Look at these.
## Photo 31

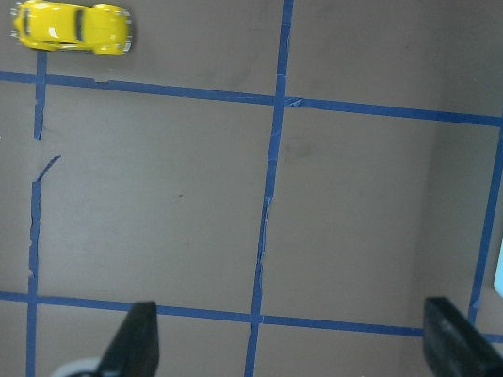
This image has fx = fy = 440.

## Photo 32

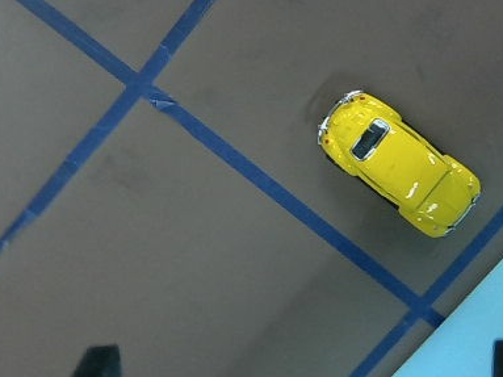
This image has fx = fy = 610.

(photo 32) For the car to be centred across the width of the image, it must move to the left.
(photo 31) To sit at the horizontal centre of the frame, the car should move right.
